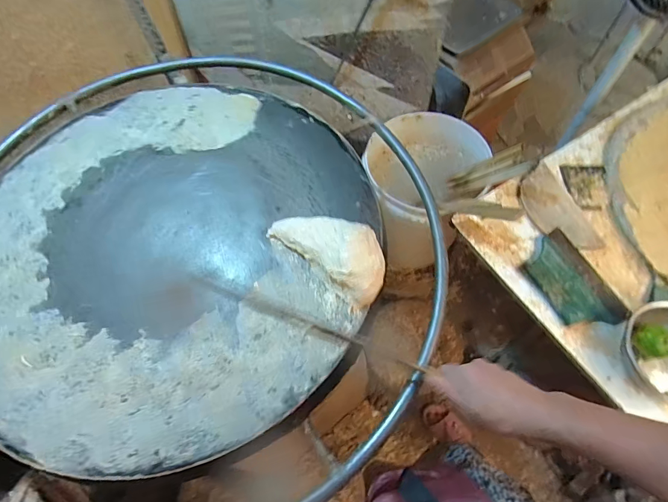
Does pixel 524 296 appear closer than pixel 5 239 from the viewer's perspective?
No

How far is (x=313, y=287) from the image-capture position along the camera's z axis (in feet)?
1.74

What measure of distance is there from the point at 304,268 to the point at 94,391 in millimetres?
304

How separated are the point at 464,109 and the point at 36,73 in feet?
3.62

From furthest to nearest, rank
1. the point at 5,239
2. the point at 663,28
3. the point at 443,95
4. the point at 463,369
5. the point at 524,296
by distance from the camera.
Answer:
1. the point at 663,28
2. the point at 443,95
3. the point at 524,296
4. the point at 5,239
5. the point at 463,369

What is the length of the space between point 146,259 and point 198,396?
21.4 centimetres

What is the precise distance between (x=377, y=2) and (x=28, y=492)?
1.06m

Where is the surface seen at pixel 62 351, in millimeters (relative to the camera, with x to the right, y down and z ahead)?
(-356, 131, 500)

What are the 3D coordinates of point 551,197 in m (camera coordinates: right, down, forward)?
(0.446, -0.109, 0.782)

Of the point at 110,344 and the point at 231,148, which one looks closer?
the point at 110,344

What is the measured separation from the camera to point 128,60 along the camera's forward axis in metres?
0.88

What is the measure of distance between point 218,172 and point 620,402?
74.7 centimetres

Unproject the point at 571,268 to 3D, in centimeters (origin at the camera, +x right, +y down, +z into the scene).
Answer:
(44.0, 3.2, 70.8)

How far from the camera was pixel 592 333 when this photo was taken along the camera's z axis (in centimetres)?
66.0

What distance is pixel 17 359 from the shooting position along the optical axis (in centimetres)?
49.5

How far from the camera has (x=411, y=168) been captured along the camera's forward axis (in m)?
0.66

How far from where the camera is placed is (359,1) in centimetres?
80.2

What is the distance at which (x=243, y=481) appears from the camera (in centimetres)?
103.4

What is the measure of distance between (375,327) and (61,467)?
0.83 meters

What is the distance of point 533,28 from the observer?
225.3cm

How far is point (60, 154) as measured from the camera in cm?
65.9

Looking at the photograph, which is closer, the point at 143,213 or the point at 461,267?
the point at 143,213

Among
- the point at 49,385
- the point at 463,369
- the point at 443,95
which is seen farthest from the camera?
the point at 443,95
